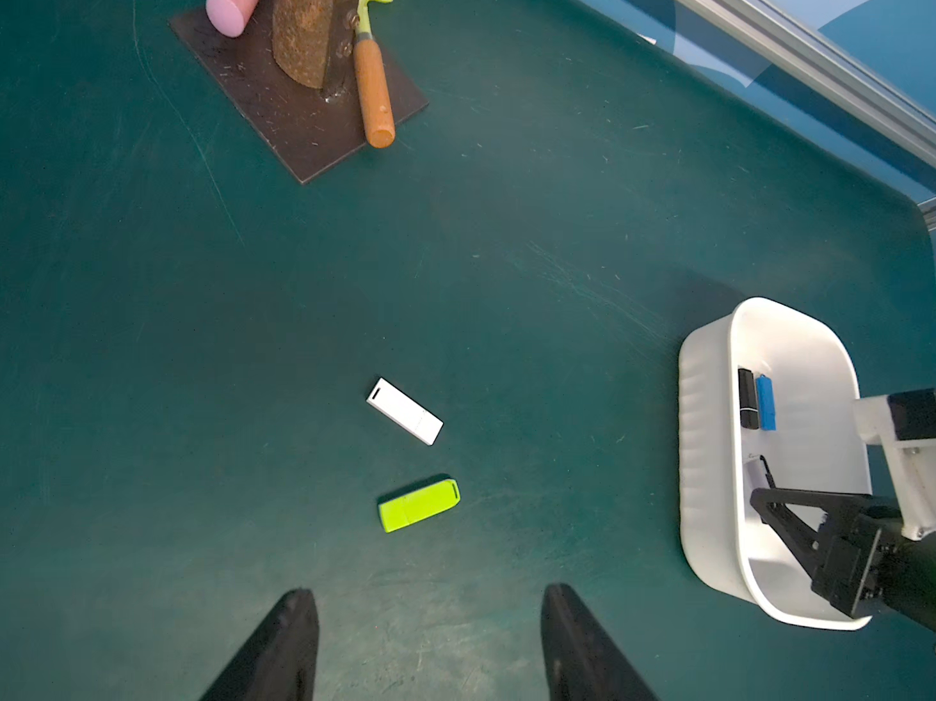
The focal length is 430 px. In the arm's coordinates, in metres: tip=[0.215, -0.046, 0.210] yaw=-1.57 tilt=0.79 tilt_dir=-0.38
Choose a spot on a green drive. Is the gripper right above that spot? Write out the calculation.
Green drive: pixel (420, 504)
Where the gripper would land: (325, 494)
Error right in the picture ≈ 0.063 m
Error up in the picture ≈ -0.008 m
Picture right, in the arm's axes = (cos(yaw), sin(yaw)) = (cos(-1.57), sin(-1.57)) = (0.001, -1.000)
Picture up, in the arm's axes = (-sin(yaw), cos(yaw)) = (1.000, 0.001)
Move = error right * picture right + error up * picture up = 0.063 * (0.001, -1.000) + (-0.008) * (1.000, 0.001) = (-0.008, -0.063) m
New position = tip + move = (0.215, -0.046) + (-0.008, -0.063) = (0.207, -0.109) m
Length of the move = sqrt((-0.008)^2 + (-0.063)^2) = 0.064 m
Lined up (within 0.02 m)? 0.064 >= 0.02, so no
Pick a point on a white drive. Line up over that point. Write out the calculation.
White drive: pixel (404, 412)
Where the gripper would land: (325, 494)
Error right in the picture ≈ 0.050 m
Error up in the picture ≈ 0.050 m
Picture right, in the arm's axes = (cos(yaw), sin(yaw)) = (cos(-1.57), sin(-1.57)) = (0.001, -1.000)
Picture up, in the arm's axes = (-sin(yaw), cos(yaw)) = (1.000, 0.001)
Move = error right * picture right + error up * picture up = 0.050 * (0.001, -1.000) + 0.050 * (1.000, 0.001) = (0.050, -0.050) m
New position = tip + move = (0.215, -0.046) + (0.050, -0.050) = (0.265, -0.096) m
Length of the move = sqrt(0.050^2 + (-0.050)^2) = 0.071 m
Lined up before the move (within 0.02 m)? 0.071 >= 0.02, so no
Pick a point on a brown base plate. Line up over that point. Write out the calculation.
Brown base plate: pixel (303, 114)
Where the gripper would land: (325, 494)
Error right in the picture ≈ -0.032 m
Error up in the picture ≈ 0.255 m
Picture right, in the arm's axes = (cos(yaw), sin(yaw)) = (cos(-1.57), sin(-1.57)) = (0.001, -1.000)
Picture up, in the arm's axes = (-sin(yaw), cos(yaw)) = (1.000, 0.001)
Move = error right * picture right + error up * picture up = -0.032 * (0.001, -1.000) + 0.255 * (1.000, 0.001) = (0.255, 0.032) m
New position = tip + move = (0.215, -0.046) + (0.255, 0.032) = (0.470, -0.014) m
Length of the move = sqrt(0.255^2 + 0.032^2) = 0.257 m
Lined up before the move (within 0.02 m)? 0.257 >= 0.02, so no
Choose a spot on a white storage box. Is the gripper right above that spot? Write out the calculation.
White storage box: pixel (696, 438)
Where the gripper would land: (325, 494)
Error right in the picture ≈ 0.308 m
Error up in the picture ≈ 0.033 m
Picture right, in the arm's axes = (cos(yaw), sin(yaw)) = (cos(-1.57), sin(-1.57)) = (0.001, -1.000)
Picture up, in the arm's axes = (-sin(yaw), cos(yaw)) = (1.000, 0.001)
Move = error right * picture right + error up * picture up = 0.308 * (0.001, -1.000) + 0.033 * (1.000, 0.001) = (0.033, -0.308) m
New position = tip + move = (0.215, -0.046) + (0.033, -0.308) = (0.248, -0.354) m
Length of the move = sqrt(0.033^2 + (-0.308)^2) = 0.310 m
Lined up (within 0.02 m)? 0.310 >= 0.02, so no
